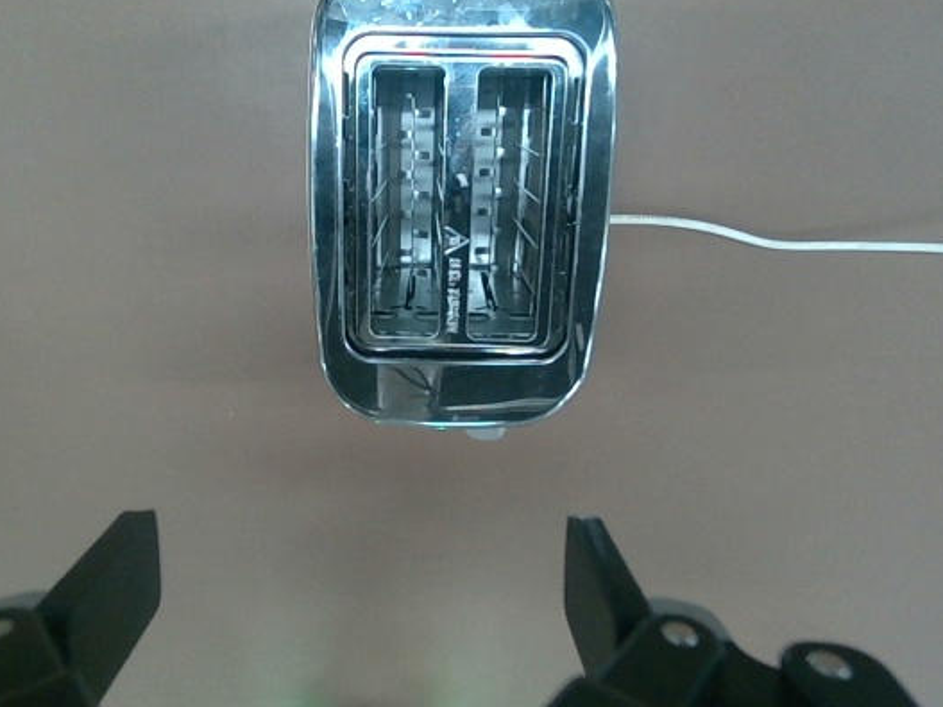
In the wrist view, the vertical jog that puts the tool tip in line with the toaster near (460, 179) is nine centimetres up.
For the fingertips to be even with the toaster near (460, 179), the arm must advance twenty centimetres.
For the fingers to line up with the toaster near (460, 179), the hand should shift four centimetres right.
